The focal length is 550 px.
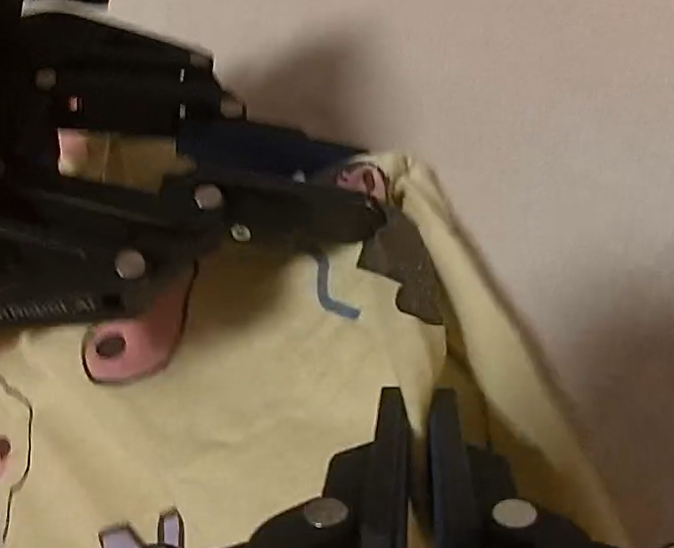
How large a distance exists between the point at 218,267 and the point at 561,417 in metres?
0.103

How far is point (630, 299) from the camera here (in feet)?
0.359

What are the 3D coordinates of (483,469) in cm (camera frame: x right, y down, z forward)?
(2.5, 3.4, 8.8)

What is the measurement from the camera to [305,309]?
5.71 inches

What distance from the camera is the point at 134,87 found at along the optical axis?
137 mm

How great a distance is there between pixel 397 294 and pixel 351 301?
0.014 meters

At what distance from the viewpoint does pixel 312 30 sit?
0.199 meters

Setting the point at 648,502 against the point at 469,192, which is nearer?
the point at 648,502

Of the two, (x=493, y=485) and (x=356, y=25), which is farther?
(x=356, y=25)

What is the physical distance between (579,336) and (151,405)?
122mm

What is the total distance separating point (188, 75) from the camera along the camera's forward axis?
0.145 metres

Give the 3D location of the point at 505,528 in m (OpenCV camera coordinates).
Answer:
(0.023, 0.038, 0.071)

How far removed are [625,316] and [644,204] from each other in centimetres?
2.8

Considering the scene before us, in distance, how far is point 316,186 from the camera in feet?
0.427

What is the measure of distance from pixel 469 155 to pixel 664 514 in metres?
0.105

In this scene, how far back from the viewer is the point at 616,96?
5.01 inches

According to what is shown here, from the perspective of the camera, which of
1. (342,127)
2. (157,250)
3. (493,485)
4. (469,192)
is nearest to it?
(493,485)

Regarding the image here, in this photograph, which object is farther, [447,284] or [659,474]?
[447,284]

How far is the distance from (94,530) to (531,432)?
13.5cm

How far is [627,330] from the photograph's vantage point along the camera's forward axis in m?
0.108

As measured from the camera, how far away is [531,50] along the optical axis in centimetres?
14.6

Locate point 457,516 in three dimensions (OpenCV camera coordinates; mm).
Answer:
(18, 38, 77)

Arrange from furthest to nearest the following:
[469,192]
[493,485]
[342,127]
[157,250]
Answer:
[342,127] → [469,192] → [157,250] → [493,485]
